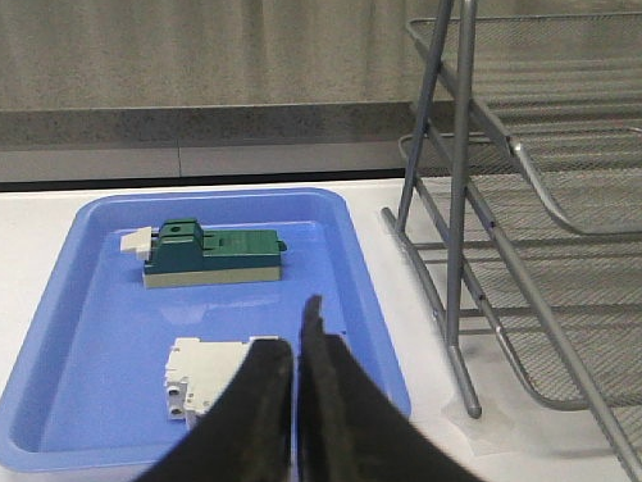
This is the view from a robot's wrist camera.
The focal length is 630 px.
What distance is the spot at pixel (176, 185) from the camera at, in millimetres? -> Around 718 millimetres
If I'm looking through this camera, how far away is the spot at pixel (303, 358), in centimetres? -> Around 11.4 centimetres
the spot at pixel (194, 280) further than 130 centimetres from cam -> No
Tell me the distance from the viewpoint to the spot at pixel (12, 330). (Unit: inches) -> Around 19.7 inches
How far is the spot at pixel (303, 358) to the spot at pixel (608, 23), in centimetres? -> Around 62.2 centimetres
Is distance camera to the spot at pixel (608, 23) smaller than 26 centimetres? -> No
